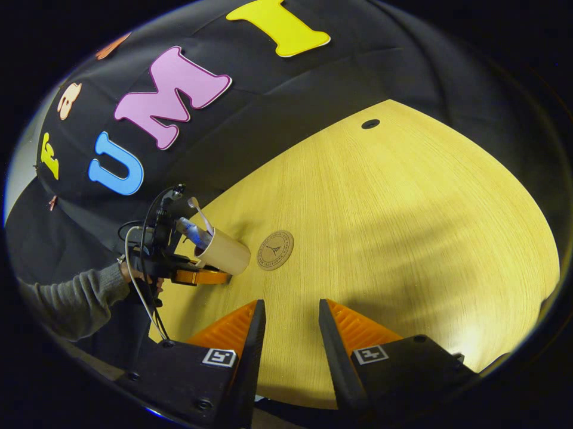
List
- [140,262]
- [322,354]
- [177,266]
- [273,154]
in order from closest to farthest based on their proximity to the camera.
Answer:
[322,354] → [140,262] → [177,266] → [273,154]

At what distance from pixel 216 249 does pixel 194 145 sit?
18.21 inches

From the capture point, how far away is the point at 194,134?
0.54m

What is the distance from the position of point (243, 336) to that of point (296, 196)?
36.0cm

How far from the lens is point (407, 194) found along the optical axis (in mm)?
233

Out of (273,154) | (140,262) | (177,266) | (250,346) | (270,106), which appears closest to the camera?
(250,346)

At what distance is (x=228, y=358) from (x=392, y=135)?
0.46 m

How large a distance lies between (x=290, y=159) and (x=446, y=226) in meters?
0.49

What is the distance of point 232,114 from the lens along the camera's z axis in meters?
0.50

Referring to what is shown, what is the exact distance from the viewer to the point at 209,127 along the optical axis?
52.5cm

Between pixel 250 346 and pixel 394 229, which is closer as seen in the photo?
pixel 250 346

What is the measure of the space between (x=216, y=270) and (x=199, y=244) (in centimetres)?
7.5

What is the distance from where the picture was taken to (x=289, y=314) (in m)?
0.24

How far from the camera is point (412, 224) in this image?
203 mm

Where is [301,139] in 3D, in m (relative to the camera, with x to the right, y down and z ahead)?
(0.051, -0.290, 0.607)

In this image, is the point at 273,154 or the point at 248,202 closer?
the point at 248,202

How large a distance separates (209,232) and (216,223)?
294 millimetres

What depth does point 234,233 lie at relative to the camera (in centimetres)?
50.3

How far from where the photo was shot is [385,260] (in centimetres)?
20.1

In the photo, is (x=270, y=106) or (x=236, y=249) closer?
(x=236, y=249)

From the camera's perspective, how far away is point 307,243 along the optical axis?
309 mm

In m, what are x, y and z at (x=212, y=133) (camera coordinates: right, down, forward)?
(-0.242, -0.307, 0.546)

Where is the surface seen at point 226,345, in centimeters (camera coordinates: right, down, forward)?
(-3.4, 8.5, 8.1)
